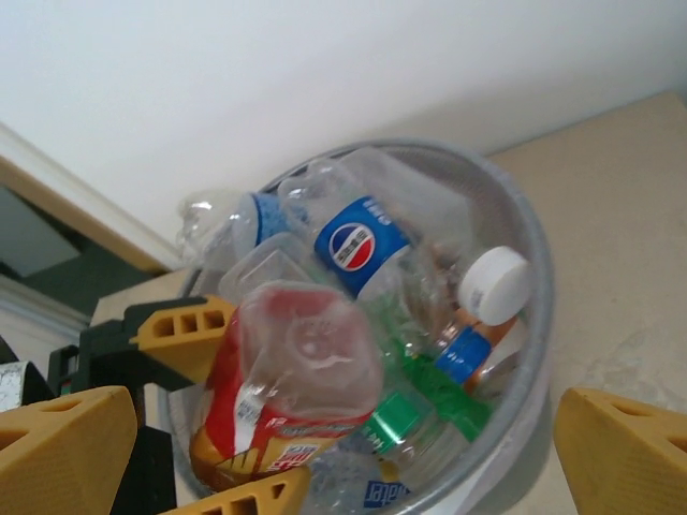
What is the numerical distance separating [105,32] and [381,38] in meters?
0.33

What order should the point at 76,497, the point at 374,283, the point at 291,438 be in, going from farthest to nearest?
1. the point at 374,283
2. the point at 291,438
3. the point at 76,497

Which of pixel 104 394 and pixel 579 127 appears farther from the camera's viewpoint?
pixel 579 127

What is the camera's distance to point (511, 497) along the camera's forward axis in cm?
39.0

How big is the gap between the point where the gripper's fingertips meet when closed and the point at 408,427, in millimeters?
147

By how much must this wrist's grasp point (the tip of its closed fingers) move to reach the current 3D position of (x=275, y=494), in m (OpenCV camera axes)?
(-0.027, 0.061, 0.073)

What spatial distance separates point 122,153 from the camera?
65.7 cm

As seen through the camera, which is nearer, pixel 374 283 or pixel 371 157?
pixel 374 283

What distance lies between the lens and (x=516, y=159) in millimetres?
605

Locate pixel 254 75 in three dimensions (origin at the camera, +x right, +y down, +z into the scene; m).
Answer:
(-0.112, -0.233, 0.548)

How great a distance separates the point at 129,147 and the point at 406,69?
430mm

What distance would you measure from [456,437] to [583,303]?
1.024 ft

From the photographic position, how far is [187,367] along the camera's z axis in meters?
0.22

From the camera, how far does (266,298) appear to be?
0.15 m

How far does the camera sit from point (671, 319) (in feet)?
1.35

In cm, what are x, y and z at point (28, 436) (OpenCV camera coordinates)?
(-5.2, 3.0, 7.0)

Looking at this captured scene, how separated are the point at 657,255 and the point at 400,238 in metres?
0.36

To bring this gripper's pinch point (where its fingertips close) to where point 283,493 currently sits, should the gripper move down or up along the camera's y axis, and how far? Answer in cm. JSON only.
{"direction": "down", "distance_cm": 6.0}

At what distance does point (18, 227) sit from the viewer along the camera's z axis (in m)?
3.00

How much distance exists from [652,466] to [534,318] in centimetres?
14.1

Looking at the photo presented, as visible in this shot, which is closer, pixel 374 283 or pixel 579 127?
pixel 374 283

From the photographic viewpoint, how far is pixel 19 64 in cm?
53.9

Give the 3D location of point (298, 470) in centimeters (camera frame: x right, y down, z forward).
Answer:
(-1.7, 8.8, 17.1)

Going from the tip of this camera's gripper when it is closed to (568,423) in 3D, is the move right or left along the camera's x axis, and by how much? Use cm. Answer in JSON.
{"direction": "right", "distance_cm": 4.7}

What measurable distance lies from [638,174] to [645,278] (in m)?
0.14

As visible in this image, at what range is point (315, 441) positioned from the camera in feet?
0.51

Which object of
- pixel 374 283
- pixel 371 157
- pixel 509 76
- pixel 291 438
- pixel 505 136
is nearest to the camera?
pixel 291 438
